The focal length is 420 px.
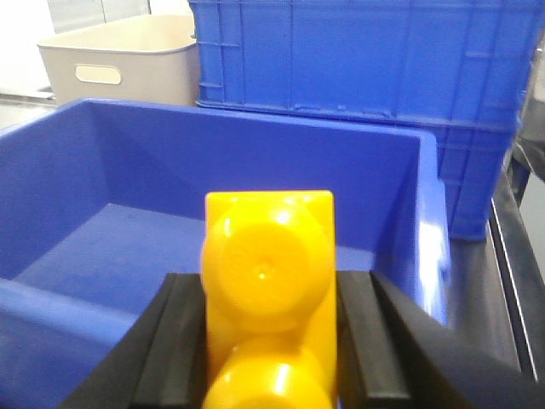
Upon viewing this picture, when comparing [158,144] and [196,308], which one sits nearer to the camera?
[196,308]

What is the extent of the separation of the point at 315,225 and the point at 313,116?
496mm

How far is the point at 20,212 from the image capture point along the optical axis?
20.28 inches

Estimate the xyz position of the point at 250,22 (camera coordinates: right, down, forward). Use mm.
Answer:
(-25, -213, 536)

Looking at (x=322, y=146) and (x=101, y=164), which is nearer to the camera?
(x=322, y=146)

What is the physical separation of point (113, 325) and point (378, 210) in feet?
1.21

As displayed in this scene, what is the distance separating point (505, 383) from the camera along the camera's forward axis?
6.3cm

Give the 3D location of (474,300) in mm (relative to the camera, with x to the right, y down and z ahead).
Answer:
(236, 127, 491)

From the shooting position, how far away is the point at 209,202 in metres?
0.10

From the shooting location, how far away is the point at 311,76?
1.793 feet

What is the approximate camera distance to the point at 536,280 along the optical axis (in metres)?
0.49

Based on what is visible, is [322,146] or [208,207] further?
[322,146]

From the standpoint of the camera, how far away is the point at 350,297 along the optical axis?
3.82 inches

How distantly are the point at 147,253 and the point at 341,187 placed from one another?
26.8 centimetres

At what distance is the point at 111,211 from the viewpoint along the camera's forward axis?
64.8 cm

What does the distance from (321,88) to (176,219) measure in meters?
0.28

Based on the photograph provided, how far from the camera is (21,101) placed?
1.18 metres

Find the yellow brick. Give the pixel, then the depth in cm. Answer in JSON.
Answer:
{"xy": [268, 290], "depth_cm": 8.0}
